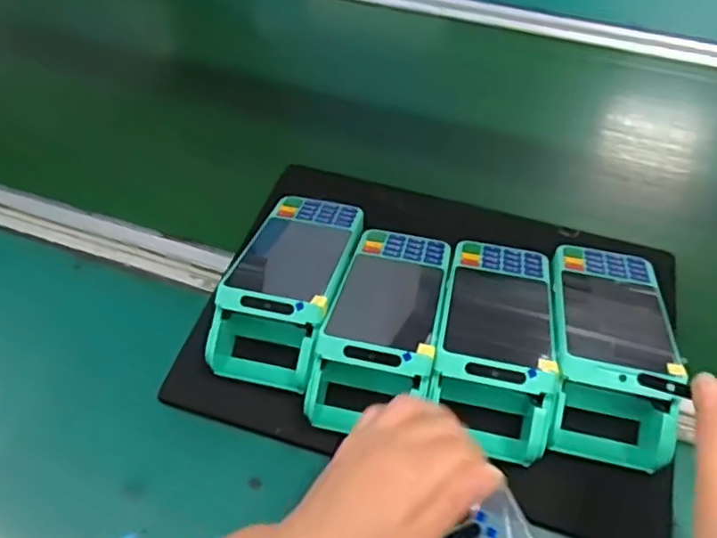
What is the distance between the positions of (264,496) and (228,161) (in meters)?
1.103

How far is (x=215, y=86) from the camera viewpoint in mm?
1307

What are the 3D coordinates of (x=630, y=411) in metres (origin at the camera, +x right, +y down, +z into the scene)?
(0.184, 0.097, 0.419)

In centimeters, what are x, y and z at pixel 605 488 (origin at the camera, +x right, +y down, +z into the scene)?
(15.9, 14.2, 39.9)

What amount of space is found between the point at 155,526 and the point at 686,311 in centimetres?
85.4

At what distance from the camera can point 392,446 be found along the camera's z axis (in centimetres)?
31.4

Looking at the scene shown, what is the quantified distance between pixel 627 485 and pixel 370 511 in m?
0.203

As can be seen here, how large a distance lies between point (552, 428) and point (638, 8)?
1407 millimetres

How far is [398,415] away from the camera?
337 millimetres

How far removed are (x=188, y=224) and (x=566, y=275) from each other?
41.70 inches

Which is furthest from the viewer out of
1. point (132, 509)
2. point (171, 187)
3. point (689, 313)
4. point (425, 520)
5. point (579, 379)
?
point (171, 187)

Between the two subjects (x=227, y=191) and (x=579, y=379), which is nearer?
(x=579, y=379)

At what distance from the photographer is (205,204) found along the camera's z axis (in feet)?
4.576

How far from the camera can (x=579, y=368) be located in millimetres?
387

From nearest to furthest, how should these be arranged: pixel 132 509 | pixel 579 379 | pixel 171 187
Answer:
pixel 579 379
pixel 132 509
pixel 171 187

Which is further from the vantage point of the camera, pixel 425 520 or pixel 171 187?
pixel 171 187

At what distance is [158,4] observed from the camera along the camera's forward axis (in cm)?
104.4

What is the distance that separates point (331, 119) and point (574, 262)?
1001 mm

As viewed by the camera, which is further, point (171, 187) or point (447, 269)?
point (171, 187)

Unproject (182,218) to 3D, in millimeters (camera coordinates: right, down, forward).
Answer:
(-389, -111, 1362)

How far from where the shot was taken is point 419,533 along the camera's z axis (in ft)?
0.945

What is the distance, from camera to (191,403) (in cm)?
43.9

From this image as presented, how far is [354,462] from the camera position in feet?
1.026
